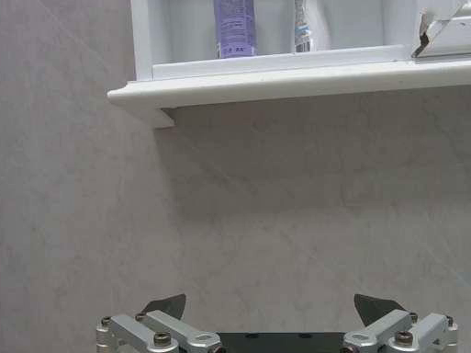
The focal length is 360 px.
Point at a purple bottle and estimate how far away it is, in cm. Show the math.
Location: (233, 6)
Edge pixels: (216, 25), (254, 23)
Size in the image = √((254 - 216)² + (25 - 23)²) = 38 px
Physical size ≈ 4.2 cm
Distance = focal length · physical size / size in the image = 360 · 4.2 / 38 = 39.8 cm
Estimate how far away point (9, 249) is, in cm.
49.3
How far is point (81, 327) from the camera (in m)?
0.493
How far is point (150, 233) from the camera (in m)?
0.480
